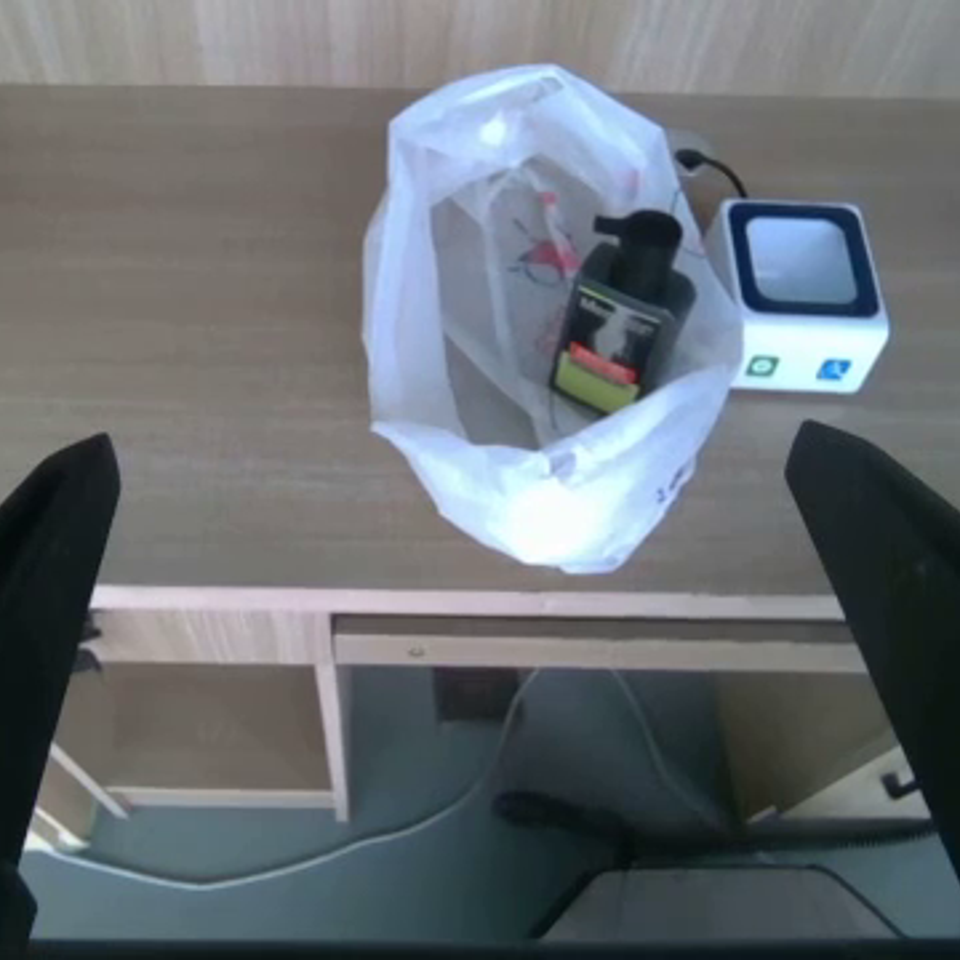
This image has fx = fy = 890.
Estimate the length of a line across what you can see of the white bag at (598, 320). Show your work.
True span ≈ 21.3 cm
Edge pixels: (366, 320), (737, 320)
Span in pixels = 737 − 366 = 371 px
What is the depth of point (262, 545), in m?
0.48
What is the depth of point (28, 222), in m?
0.63
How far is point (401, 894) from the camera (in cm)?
102.2
